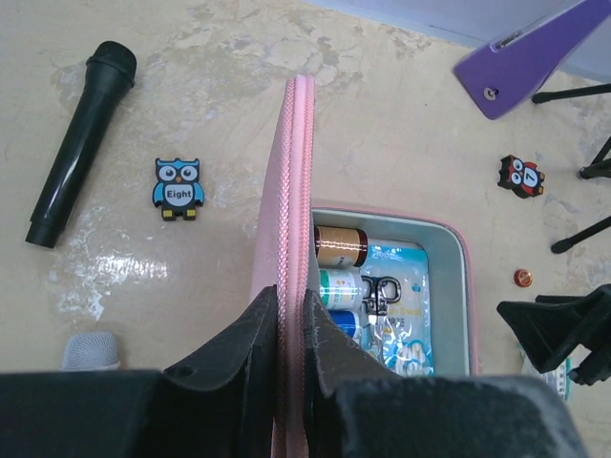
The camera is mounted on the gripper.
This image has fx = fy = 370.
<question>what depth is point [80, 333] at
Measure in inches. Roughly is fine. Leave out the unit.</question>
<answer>14</answer>
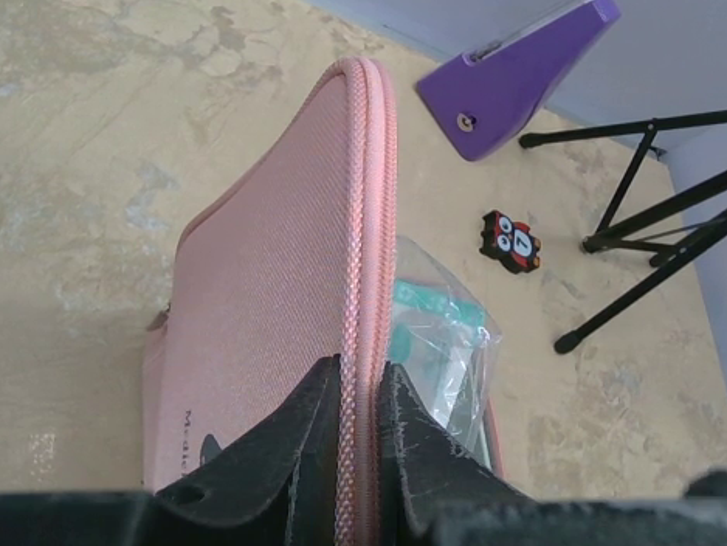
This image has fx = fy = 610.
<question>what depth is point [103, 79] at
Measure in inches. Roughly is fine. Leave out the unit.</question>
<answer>18</answer>
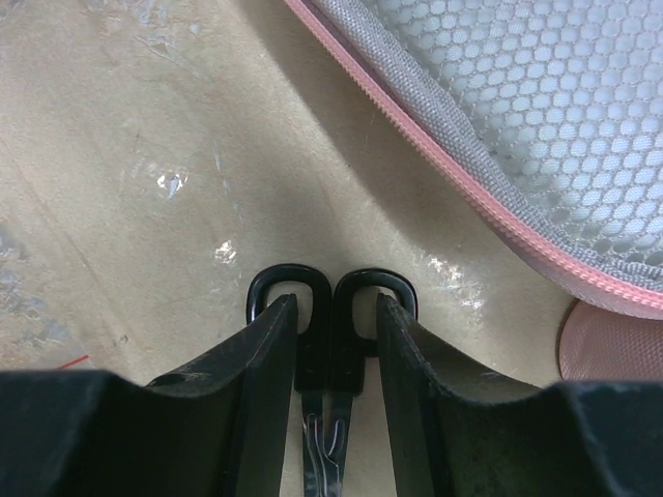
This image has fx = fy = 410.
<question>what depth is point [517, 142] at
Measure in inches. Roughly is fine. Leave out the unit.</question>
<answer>3</answer>
